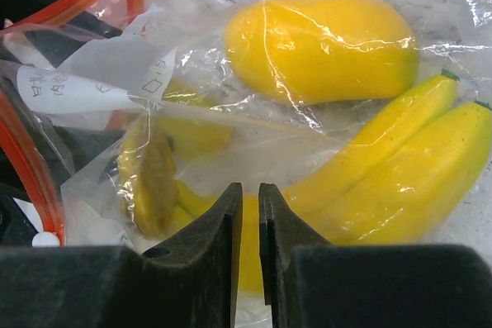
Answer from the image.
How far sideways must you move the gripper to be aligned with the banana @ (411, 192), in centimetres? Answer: 7.2 cm to the right
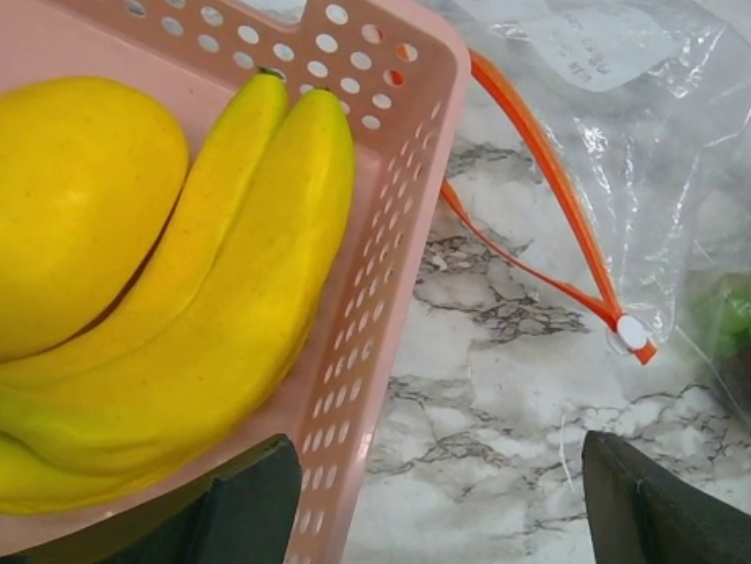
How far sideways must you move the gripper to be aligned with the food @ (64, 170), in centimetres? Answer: 12.0 cm to the left
